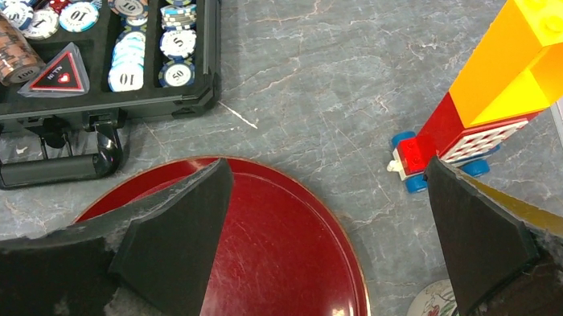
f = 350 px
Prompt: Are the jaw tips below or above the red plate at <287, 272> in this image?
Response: In the image, the jaw tips are above the red plate at <287, 272>.

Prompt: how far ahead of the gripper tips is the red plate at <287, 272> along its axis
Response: The red plate at <287, 272>: 0.021 m.

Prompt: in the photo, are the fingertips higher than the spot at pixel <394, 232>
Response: Yes.

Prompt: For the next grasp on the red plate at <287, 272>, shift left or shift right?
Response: Confirmed: left.

